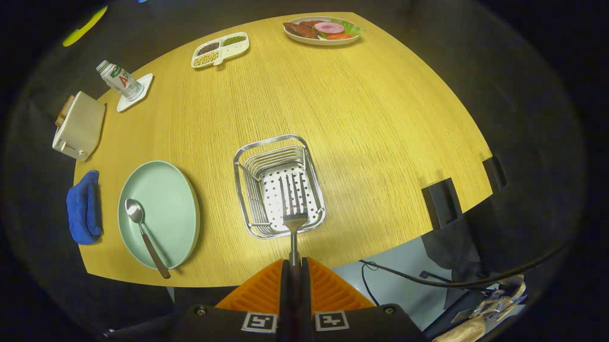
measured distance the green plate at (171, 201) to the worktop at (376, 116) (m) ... 0.378
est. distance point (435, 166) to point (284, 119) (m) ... 0.265
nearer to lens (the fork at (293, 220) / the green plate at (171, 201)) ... fork
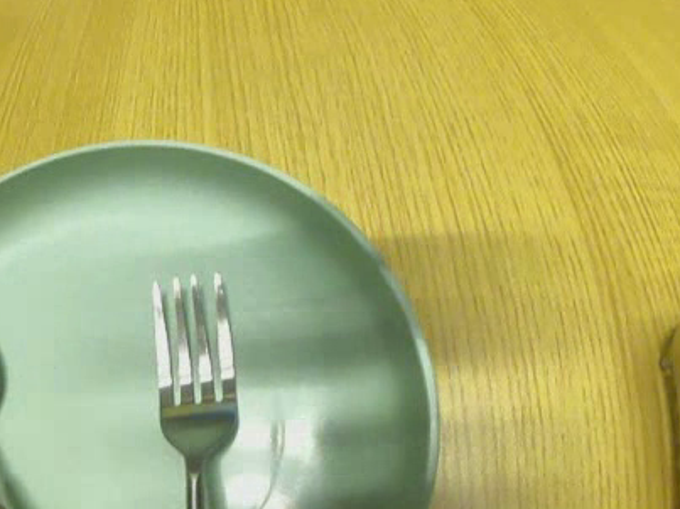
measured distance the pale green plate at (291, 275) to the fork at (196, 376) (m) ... 0.047
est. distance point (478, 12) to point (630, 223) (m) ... 0.156
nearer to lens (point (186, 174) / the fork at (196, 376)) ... fork at (196, 376)
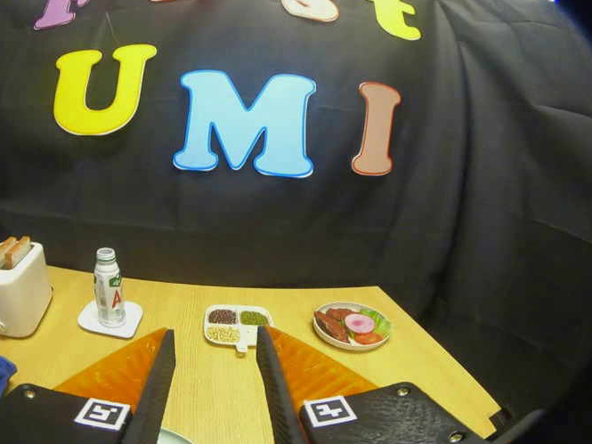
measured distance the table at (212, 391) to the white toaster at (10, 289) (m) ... 0.399
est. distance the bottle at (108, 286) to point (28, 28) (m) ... 0.951
